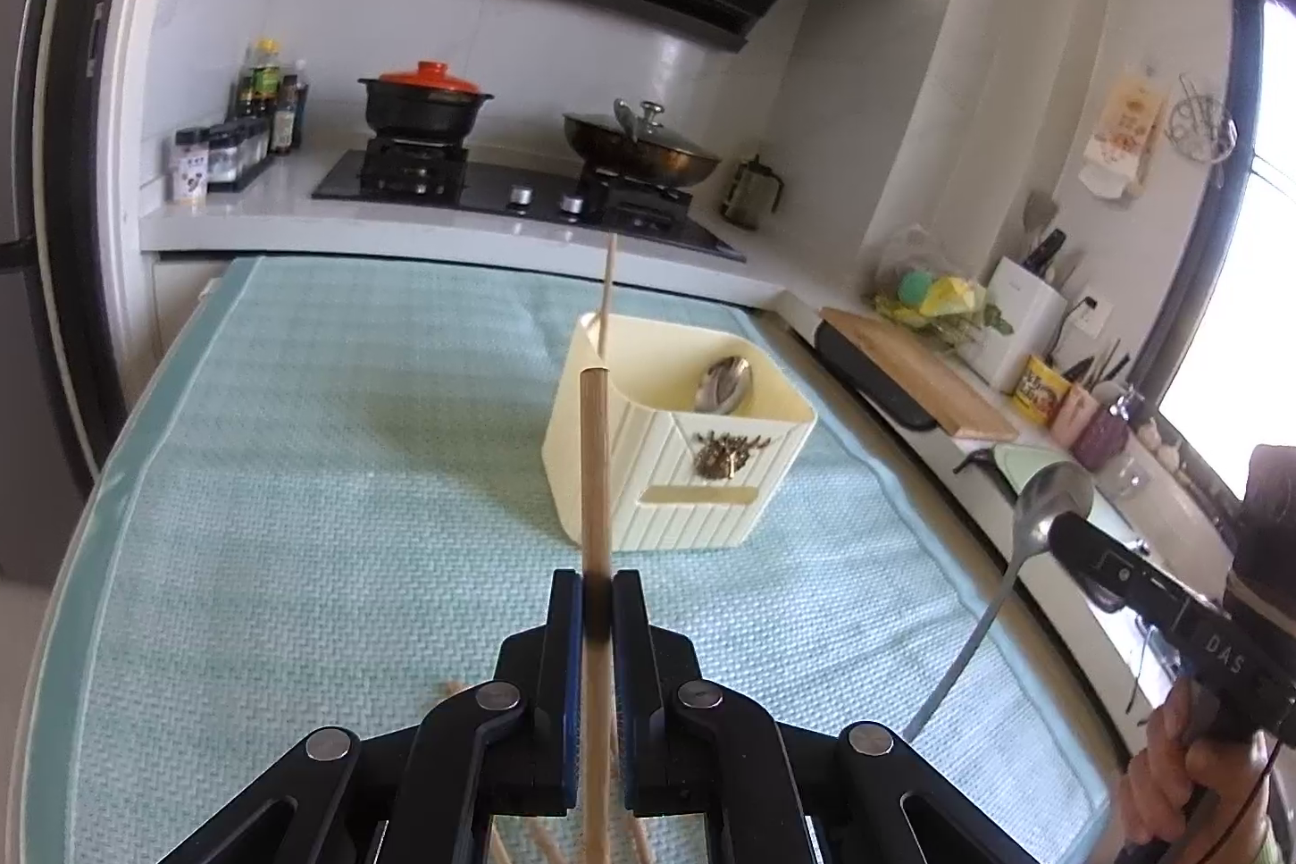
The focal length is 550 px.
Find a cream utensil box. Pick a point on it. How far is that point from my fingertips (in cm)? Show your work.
Where the fingertips would meet: pixel (590, 589), depth ~ 13.1 cm
Cream utensil box: pixel (692, 481), depth ~ 36.4 cm
Ahead = object depth - fingertip depth = 36.4 - 13.1 = 23.3 cm
Right of the fingertips ~ 6.8 cm
Down from the fingertips ~ -1.1 cm
Total distance = sqrt(ahead**2 + right**2 + down**2) = sqrt(23.3**2 + 6.8**2 + (-1.1)**2) = 24.3 cm
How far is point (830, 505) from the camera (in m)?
0.517
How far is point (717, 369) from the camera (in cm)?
45.8
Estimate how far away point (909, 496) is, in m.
0.577
